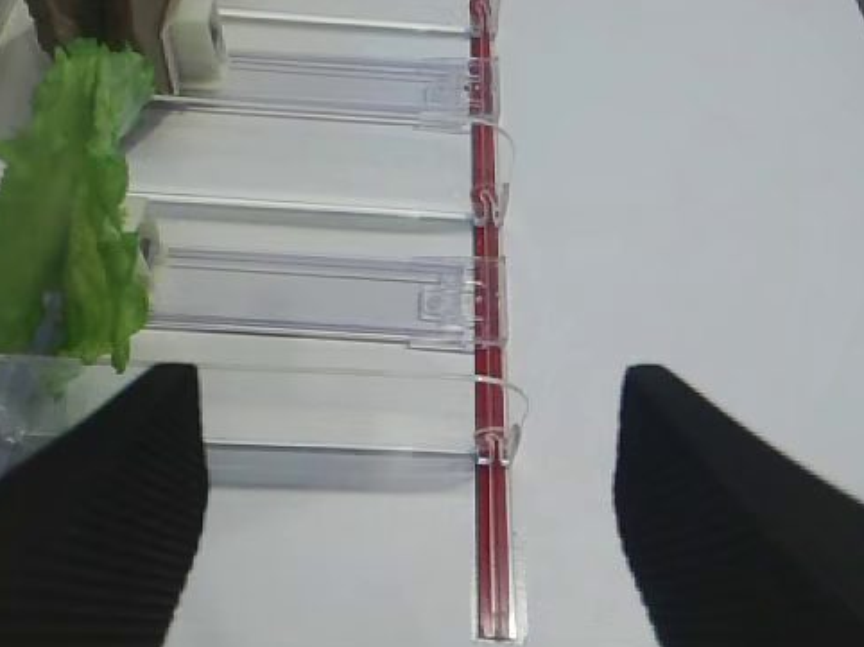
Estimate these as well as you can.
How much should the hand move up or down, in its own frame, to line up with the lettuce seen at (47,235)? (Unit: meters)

Move 0.031 m down.

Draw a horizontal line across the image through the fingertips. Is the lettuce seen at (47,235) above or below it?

The lettuce seen at (47,235) appears above the fingertips in the image.

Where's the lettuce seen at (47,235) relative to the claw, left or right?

Should be left.

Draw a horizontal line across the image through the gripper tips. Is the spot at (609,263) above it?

Yes.

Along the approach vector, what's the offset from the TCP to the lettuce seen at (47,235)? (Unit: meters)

Around 0.139 m to go.

